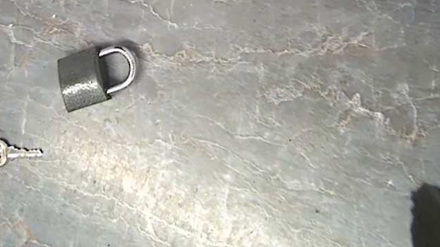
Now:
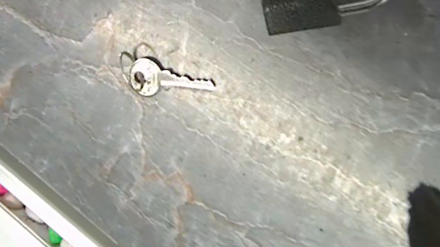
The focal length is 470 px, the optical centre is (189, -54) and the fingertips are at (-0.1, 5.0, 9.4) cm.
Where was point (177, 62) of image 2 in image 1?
[18, 139]
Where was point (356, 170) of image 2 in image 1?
[127, 198]
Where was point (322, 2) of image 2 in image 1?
[98, 88]
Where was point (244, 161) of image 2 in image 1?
[61, 204]
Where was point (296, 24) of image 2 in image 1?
[83, 103]
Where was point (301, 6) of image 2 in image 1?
[85, 92]
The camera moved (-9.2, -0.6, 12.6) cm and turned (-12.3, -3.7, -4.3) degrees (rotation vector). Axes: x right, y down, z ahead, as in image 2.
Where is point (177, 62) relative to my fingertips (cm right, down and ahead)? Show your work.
Match in image 1: (18, 139)
Lens distortion: small
With the camera's turn undone = (18, 139) rotated by (12.3, 3.7, 4.3) degrees = (51, 15)
Shift in x = 51 - 177 = -126 px
Pixels from centre = 51 - 189 = -138 px
Depth = (focal length * move right - pixels from centre * move ahead) / shift = (470 * (-9.2) - (-138) * 12.6) / (-126) = (-4324 - (-1738.8)) / (-126) = -2585.2 / (-126) = 20.5 cm
Right of the camera ~ -0.5 cm
Down from the camera ~ 4.7 cm
From the fingertips = (right, down, depth) - fingertips = (-0.5, 4.7, 20.5) - (-0.1, 5.0, 9.4) = (-0.4, -0.3, 11.1) cm
Between the fingers? no
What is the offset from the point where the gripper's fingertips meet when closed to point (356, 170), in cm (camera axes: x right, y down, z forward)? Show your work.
Match in image 1: (127, 198)
Lens distortion: small
With the camera's turn undone = (127, 198) rotated by (12.3, 3.7, 4.3) degrees = (148, 75)
Shift in x = 148 - 356 = -208 px
Pixels from centre = 148 - 189 = -41 px
Depth = (focal length * move right - pixels from centre * move ahead) / shift = (470 * (-9.2) - (-41) * 12.6) / (-208) = (-4324 - (-516.6)) / (-208) = -3807.4 / (-208) = 18.3 cm
Right of the camera ~ 6.5 cm
Down from the camera ~ 8.2 cm
From the fingertips = (right, down, depth) - fingertips = (6.5, 8.2, 18.3) - (-0.1, 5.0, 9.4) = (6.6, 3.2, 8.9) cm
Between the fingers? no
